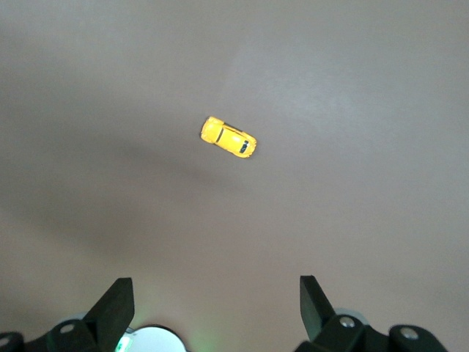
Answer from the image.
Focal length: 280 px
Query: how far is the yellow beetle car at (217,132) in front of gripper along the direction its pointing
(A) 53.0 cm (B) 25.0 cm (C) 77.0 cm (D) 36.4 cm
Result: (D)
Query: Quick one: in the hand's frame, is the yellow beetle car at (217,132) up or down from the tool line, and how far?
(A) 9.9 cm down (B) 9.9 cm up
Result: (B)
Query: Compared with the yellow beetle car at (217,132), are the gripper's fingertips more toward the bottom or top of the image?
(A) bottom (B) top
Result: (A)
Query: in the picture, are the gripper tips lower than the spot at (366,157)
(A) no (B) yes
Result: (B)
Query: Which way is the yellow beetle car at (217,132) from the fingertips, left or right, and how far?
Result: 2.0 cm left
